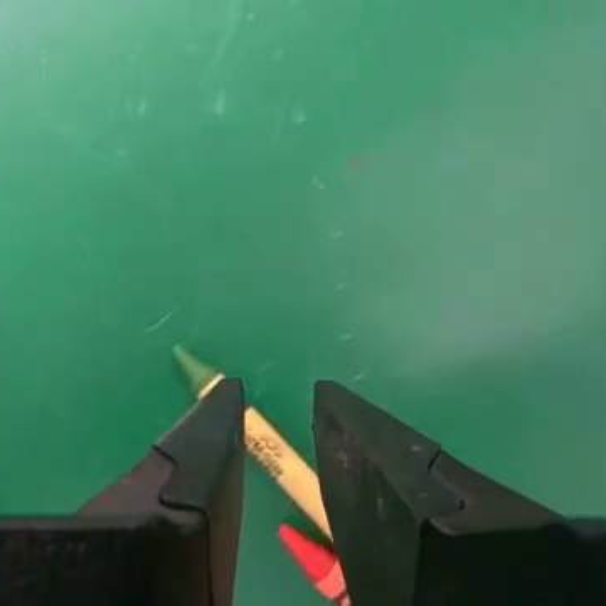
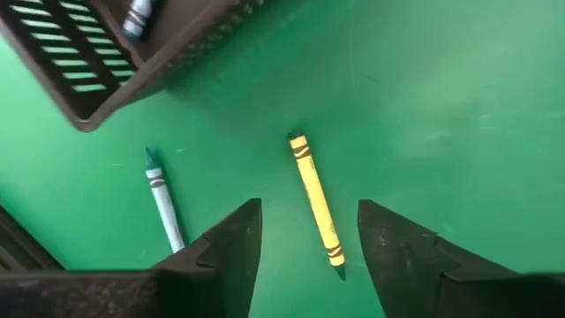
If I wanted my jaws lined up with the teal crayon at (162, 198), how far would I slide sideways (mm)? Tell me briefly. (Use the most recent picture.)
Maybe 87 millimeters to the left.
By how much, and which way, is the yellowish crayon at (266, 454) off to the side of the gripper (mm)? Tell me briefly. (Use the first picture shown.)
That's 1 millimeter to the left.
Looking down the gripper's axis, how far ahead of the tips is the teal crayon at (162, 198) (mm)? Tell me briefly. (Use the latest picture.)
I'd say 62 millimeters.
